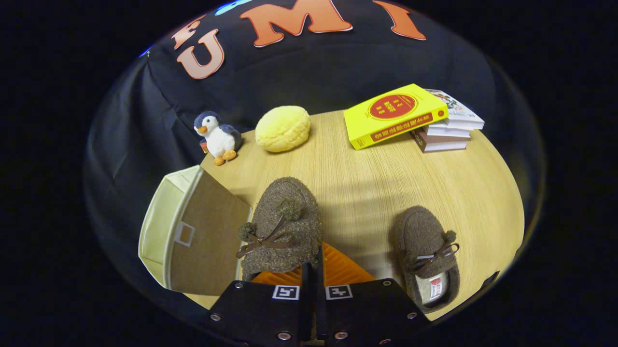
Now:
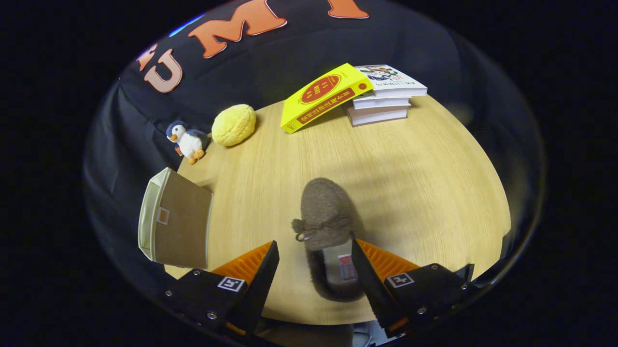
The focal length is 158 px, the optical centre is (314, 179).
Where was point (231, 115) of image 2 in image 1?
[286, 116]
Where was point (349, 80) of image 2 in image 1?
[428, 104]
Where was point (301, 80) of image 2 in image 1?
[355, 92]
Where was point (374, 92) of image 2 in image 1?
[447, 121]
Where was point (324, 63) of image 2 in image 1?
[381, 78]
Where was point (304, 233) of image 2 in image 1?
[413, 267]
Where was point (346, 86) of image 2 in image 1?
[427, 110]
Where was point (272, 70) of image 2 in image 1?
[329, 76]
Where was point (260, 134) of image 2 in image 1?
[315, 144]
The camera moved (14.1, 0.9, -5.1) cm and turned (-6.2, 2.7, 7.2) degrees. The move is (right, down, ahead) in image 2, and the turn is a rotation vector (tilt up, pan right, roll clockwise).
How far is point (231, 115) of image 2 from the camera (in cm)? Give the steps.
Same point in image 1: (286, 116)
Lens distortion: too large to triangulate
Depth by eye ≈ 40.6 cm
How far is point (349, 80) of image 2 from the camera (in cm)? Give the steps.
Same point in image 1: (428, 104)
Lens distortion: too large to triangulate
Depth by eye ≈ 29.1 cm
